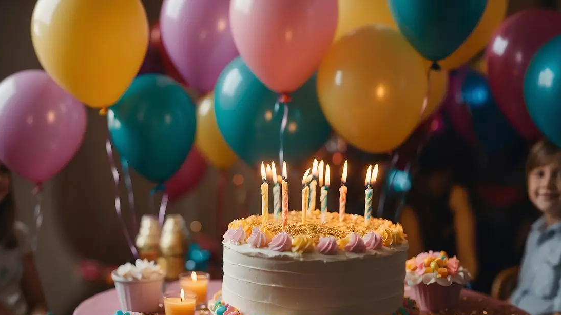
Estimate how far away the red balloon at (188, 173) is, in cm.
359.4
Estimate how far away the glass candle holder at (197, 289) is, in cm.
232.4
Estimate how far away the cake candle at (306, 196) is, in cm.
215.2
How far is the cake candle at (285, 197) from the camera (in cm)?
205.3
